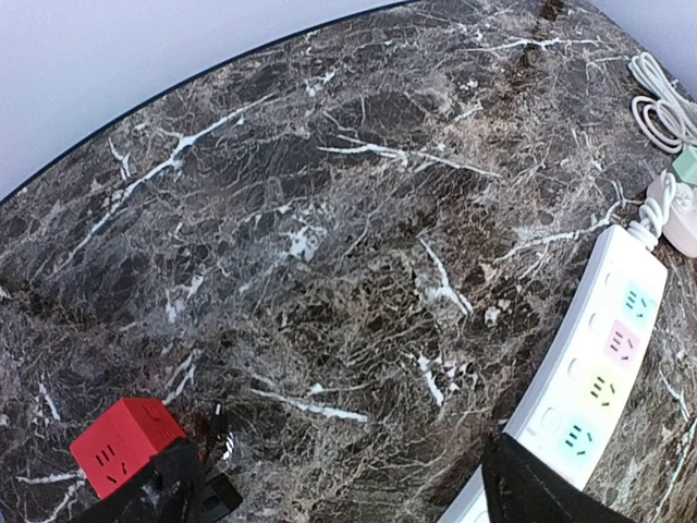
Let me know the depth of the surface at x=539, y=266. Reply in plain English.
Along the camera's viewing axis, the surface at x=539, y=266 is 28.7 cm out.
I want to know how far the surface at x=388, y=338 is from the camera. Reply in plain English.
The distance from the camera to the surface at x=388, y=338 is 26.7 cm.
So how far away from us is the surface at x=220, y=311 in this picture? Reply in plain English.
In this image, the depth of the surface at x=220, y=311 is roughly 27.4 cm.
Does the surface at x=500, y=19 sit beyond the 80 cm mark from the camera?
No.
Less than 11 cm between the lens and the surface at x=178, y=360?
No.
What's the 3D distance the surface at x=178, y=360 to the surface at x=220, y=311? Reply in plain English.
The surface at x=220, y=311 lies at a distance from the surface at x=178, y=360 of about 5.1 cm.
